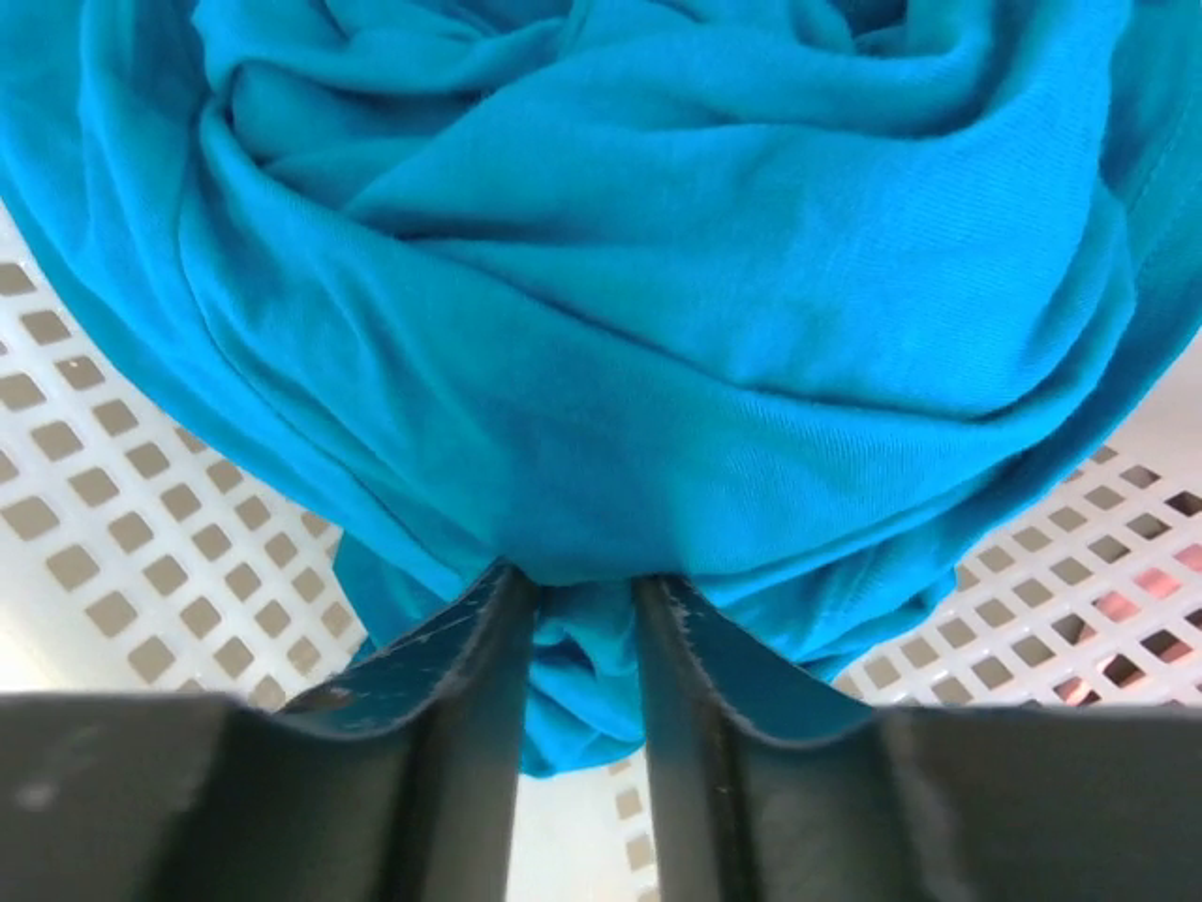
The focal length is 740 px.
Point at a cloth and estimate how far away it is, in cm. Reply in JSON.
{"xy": [744, 295], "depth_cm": 9.5}
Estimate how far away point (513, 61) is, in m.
0.100
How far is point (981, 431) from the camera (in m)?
0.116
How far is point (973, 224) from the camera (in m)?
0.095
